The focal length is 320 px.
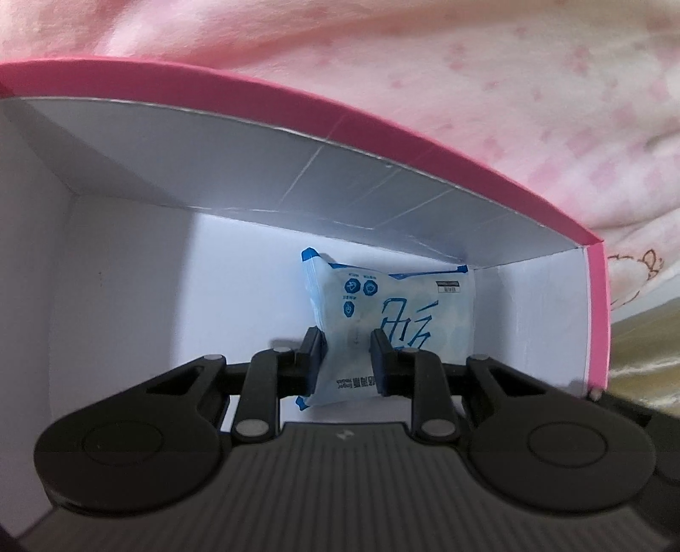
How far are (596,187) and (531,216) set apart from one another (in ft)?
0.195

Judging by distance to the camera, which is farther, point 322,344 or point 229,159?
point 322,344

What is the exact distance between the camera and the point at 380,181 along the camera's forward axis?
10.6 centimetres

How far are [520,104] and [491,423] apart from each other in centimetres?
12.4

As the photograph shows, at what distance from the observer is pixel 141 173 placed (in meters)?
0.105

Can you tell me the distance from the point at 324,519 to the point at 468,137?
14.5 cm

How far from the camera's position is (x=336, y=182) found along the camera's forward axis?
10.9 cm

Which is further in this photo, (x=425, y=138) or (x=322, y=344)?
(x=322, y=344)

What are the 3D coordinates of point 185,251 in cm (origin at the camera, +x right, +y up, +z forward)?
(-8.0, 0.6, 14.6)

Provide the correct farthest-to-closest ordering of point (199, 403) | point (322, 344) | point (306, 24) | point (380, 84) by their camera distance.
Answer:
1. point (322, 344)
2. point (380, 84)
3. point (306, 24)
4. point (199, 403)

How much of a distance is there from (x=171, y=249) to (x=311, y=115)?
0.109 m

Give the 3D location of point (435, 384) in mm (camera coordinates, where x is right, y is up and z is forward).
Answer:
(26, -34, 82)

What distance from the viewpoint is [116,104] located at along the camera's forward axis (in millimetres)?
63

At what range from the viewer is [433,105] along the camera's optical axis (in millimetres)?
118

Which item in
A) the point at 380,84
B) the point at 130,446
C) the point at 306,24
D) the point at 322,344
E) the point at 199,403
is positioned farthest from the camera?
the point at 322,344

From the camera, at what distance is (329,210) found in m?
0.134

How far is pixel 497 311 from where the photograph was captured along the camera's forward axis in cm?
20.2

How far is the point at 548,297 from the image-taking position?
0.543ft

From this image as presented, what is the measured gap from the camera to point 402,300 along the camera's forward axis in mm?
169

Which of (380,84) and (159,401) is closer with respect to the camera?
(159,401)

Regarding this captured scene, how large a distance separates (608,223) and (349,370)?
17.4 centimetres

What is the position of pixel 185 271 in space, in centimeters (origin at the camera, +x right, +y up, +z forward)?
(-7.9, -0.4, 14.5)

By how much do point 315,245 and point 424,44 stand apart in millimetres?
115
